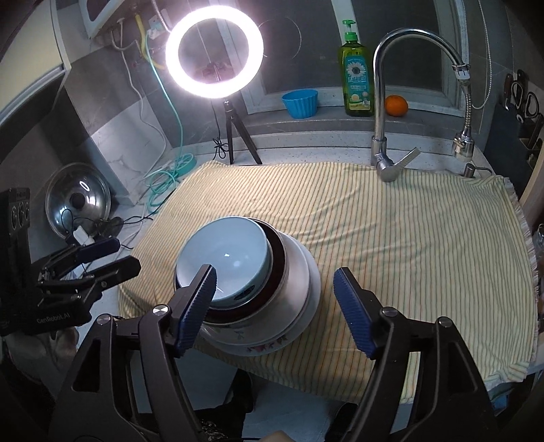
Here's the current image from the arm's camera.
What's the range from the camera to the point at 128,234? Give it in inches.
Answer:
22.0
How far is it from the point at 192,80 over to the plate seen at 258,347? Give it in inches. Write 'None' for anything that's not in the picture.
Answer:
23.7
what is distance of the point at 218,322 to the camera
Give it in inches.
Answer:
7.3
Locate a blue bowl and estimate the distance from the camera (inches). Write 'None' for anything that's not in the picture.
Answer:
223,257, 9.0 inches
